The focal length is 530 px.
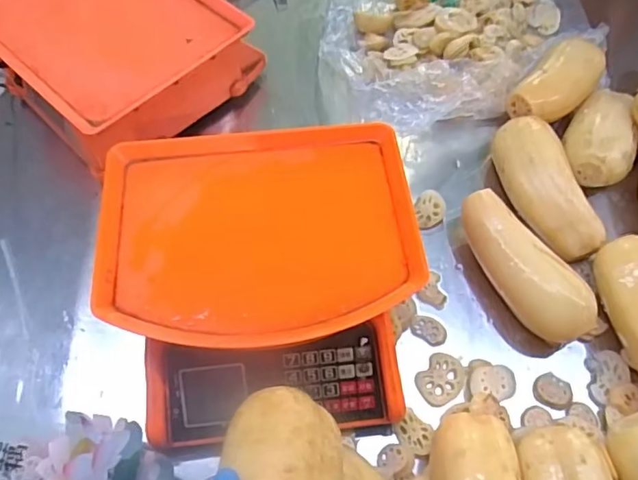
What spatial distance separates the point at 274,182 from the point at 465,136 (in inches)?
12.96

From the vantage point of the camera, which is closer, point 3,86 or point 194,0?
point 194,0

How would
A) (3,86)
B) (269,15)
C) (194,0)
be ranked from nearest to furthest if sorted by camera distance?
(194,0)
(3,86)
(269,15)

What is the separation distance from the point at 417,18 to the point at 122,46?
43.3cm

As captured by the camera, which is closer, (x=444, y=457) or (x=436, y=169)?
(x=444, y=457)

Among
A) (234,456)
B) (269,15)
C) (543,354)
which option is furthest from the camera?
(269,15)

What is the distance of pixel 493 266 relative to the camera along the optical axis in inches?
22.40

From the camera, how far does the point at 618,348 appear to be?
56.5 cm

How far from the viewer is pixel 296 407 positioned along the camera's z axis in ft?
1.217

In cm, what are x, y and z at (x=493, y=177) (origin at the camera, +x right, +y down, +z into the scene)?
(22.2, -8.0, 67.9)

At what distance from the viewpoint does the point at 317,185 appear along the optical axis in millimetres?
535

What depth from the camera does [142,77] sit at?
0.604m

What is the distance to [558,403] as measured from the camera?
538mm

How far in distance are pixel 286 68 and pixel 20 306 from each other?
473mm

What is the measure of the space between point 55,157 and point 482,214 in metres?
0.541

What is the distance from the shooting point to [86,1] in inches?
26.47

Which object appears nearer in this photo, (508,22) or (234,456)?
(234,456)

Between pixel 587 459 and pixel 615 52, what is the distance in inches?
40.72

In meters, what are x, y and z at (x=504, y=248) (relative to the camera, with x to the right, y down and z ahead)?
(0.194, 0.009, 0.558)

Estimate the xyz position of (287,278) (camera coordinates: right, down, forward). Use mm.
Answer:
(-28, 35, 480)

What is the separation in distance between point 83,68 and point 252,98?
0.755 feet

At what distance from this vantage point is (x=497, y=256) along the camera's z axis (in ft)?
1.851

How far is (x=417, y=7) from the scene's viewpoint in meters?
0.821
